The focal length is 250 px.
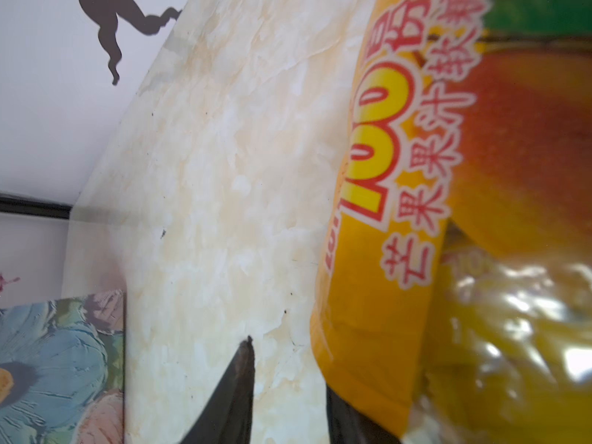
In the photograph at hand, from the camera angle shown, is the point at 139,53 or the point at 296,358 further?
the point at 139,53

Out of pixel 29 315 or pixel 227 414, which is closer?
pixel 227 414

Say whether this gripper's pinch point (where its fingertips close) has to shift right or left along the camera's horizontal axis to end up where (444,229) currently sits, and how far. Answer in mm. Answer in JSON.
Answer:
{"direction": "right", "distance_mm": 37}

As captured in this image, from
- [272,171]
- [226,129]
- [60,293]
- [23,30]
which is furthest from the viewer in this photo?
[60,293]

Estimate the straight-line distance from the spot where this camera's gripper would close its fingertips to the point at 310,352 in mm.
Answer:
55

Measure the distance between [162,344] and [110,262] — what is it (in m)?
0.221

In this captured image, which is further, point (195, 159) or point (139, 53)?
point (139, 53)

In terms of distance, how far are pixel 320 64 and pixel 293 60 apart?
0.029 meters

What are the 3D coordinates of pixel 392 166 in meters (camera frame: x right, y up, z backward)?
(0.025, 0.014, -0.065)

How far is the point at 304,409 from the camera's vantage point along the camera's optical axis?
0.469 ft

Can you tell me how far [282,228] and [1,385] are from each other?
281 mm

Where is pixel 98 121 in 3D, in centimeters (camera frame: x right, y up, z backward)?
(-42.0, 19.9, -50.4)

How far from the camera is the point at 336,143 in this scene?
5.92 inches

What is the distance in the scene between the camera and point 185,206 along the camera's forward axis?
26.0cm

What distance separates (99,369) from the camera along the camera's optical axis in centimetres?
27.1

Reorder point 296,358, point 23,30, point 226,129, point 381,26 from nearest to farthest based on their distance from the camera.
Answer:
point 381,26
point 296,358
point 226,129
point 23,30

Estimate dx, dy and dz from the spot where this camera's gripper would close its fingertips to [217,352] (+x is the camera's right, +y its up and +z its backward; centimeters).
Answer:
(-5.8, -4.9, -10.0)

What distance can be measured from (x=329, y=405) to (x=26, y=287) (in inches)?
33.47

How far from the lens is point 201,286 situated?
0.222 m

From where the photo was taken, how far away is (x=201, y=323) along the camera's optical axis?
21.5 cm

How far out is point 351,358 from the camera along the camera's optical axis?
0.222ft

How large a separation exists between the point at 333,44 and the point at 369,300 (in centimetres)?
16.0

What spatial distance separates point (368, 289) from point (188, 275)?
21.4cm

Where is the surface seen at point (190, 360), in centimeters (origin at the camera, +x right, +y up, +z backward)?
(-9.2, -11.2, -21.8)

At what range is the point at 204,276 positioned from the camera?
0.725ft

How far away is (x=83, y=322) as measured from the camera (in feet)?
0.905

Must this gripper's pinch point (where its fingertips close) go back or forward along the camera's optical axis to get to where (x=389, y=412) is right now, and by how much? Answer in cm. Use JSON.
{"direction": "back", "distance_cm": 3.5}
